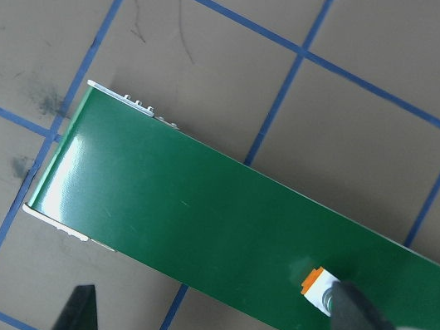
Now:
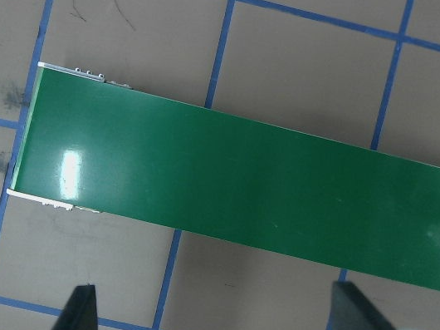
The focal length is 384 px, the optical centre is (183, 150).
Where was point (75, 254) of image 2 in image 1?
[76, 281]
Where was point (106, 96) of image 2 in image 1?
[152, 132]
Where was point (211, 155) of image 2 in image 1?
[246, 220]
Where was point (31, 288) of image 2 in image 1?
[21, 304]
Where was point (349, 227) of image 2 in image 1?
hidden
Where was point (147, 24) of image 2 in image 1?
[207, 60]
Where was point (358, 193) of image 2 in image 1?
[388, 294]
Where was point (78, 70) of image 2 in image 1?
[128, 97]
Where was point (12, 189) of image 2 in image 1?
[29, 206]
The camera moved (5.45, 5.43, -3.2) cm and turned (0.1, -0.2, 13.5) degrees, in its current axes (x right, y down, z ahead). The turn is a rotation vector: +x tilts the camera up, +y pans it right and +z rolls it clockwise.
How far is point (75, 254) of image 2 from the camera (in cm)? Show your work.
Same point in image 1: (76, 281)
Lens distortion: small
Without the rotation = (76, 281) rotated by (-0.1, 0.2, -13.5) degrees = (111, 303)
Disparity in y = 303 − 254 = 49 px
Pixels from centre = 303 − 150 = 153 px
Depth = (focal length × move down − pixels from centre × move ahead) ÷ disparity = (384 × 5.43 − 153 × (-3.2)) ÷ 49 = (2085.12 − (-489.6)) ÷ 49 = 2574.72 ÷ 49 = 52.5 cm
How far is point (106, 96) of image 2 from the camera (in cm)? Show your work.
Same point in image 1: (152, 132)
Lens distortion: small
Without the rotation = (152, 132) rotated by (-0.1, 0.2, -13.5) degrees = (150, 140)
Disparity in x = 150 − 106 = 44 px
Pixels from centre = 150 − 183 = -33 px
Depth = (focal length × move right − pixels from centre × move ahead) ÷ disparity = (384 × 5.45 − (-33) × (-3.2)) ÷ 44 = (2092.8 − 105.6) ÷ 44 = 1987.2 ÷ 44 = 45.2 cm
